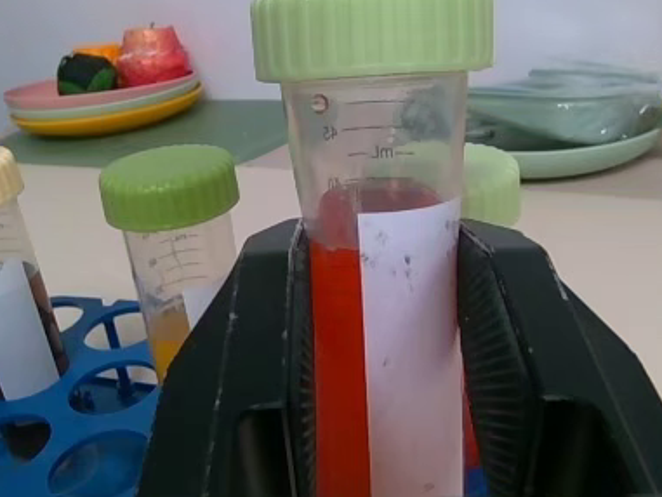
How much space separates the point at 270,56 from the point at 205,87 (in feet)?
2.411

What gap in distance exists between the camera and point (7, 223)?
0.187m

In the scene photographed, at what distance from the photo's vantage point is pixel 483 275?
8.6cm

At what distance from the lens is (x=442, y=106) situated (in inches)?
3.49

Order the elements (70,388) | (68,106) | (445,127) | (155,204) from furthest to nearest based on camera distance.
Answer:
1. (68,106)
2. (70,388)
3. (155,204)
4. (445,127)

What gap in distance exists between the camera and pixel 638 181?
0.451 m

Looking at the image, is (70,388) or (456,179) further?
(70,388)

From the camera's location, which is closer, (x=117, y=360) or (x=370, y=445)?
(x=370, y=445)

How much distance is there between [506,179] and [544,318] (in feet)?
0.190

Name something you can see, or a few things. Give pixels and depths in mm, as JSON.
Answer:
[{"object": "green cap", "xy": [374, 30], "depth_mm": 79}]

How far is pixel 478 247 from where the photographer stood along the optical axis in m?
0.091

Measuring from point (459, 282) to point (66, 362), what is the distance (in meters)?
0.153

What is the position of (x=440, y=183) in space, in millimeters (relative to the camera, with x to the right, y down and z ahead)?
(15, -9, 92)

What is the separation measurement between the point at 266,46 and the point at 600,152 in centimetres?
41.8

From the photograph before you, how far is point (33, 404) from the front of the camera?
0.195 m

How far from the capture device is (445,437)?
0.346 feet

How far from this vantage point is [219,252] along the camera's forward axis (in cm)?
16.6

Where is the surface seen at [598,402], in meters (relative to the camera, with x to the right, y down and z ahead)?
(0.025, 0.014, 0.065)
